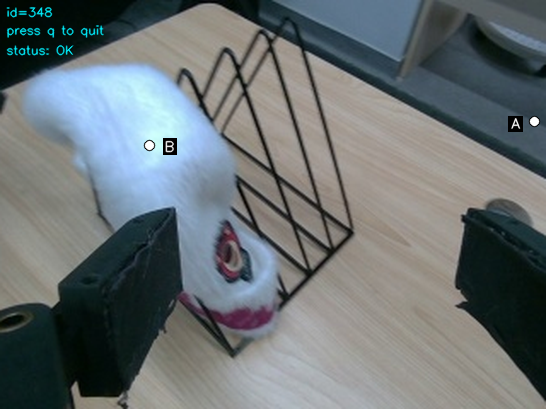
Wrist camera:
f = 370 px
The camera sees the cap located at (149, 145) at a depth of 17.5cm.
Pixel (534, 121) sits 136.3cm from the camera.
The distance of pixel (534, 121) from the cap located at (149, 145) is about 161.5cm.
